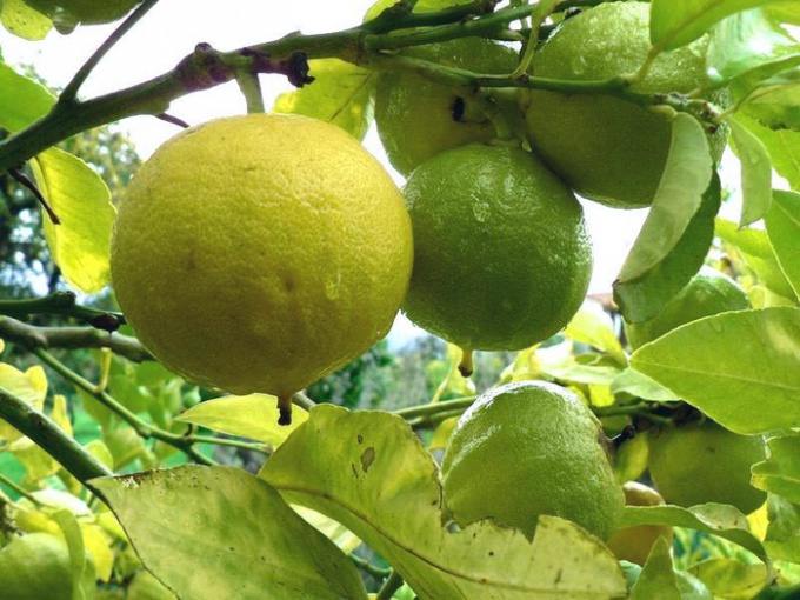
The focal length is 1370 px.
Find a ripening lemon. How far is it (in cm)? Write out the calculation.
Position in the image: (261, 253)
Endpoints: (113, 277), (410, 227)
Span in pixels = √((410 - 113)² + (277 - 227)²) = 301 px
Physical span ≈ 7.2 cm
Depth = focal length · physical span / span in pixels = 1370 · 7.2 / 301 = 32.8 cm
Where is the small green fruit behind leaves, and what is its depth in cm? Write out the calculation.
Position in the image: (493, 250)
Endpoints: (467, 146), (519, 348)
Span in pixels = √((519 - 467)² + (348 - 146)²) = 209 px
Physical span ≈ 5.6 cm
Depth = focal length · physical span / span in pixels = 1370 · 5.6 / 209 = 36.7 cm
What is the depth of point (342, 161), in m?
0.339
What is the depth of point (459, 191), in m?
0.367
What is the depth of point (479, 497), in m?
0.385
